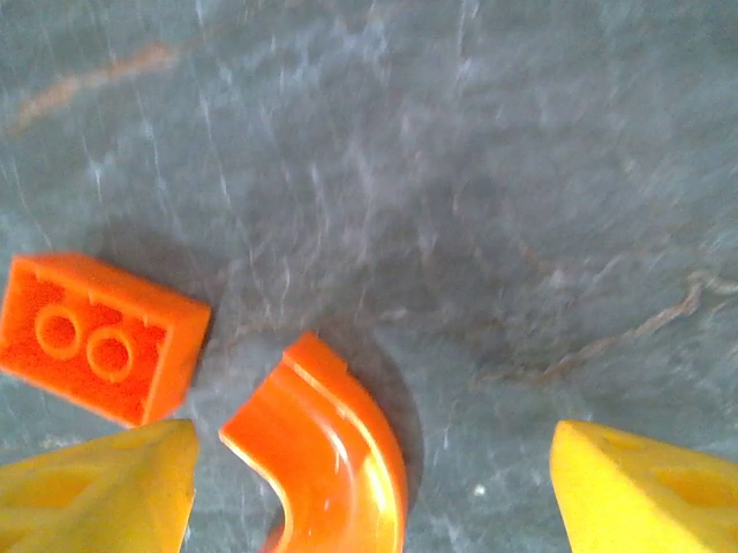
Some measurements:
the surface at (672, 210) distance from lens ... 11.1 centimetres
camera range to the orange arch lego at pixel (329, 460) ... 12.1 centimetres
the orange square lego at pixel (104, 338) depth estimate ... 11.8 centimetres
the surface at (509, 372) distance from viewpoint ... 12.2 centimetres
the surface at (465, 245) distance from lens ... 12.0 centimetres
